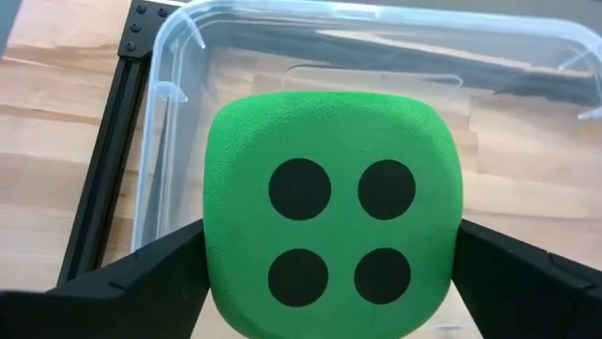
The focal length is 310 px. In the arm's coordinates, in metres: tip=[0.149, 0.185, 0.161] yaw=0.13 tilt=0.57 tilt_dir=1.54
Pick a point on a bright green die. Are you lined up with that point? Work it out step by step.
Bright green die: pixel (331, 241)
Spot straight below the gripper: (331, 225)
Offset right in the image: about -0.004 m
Offset up in the image: about -0.006 m
Image right, in the arm's axes = (cos(yaw), sin(yaw)) = (cos(0.13), sin(0.13)) = (0.992, 0.130)
Image up, in the arm's axes = (-sin(yaw), cos(yaw)) = (-0.130, 0.992)
Move = offset right * image right + offset up * image up = -0.004 * (0.992, 0.130) + (-0.006) * (-0.130, 0.992) = (-0.003, -0.006) m
Target = tip + move = (0.149, 0.185) + (-0.003, -0.006) = (0.146, 0.179) m
Distance to move = sqrt((-0.003)^2 + (-0.006)^2) = 0.007 m
Lined up (within 0.02 m)? 0.007 < 0.02, so yes
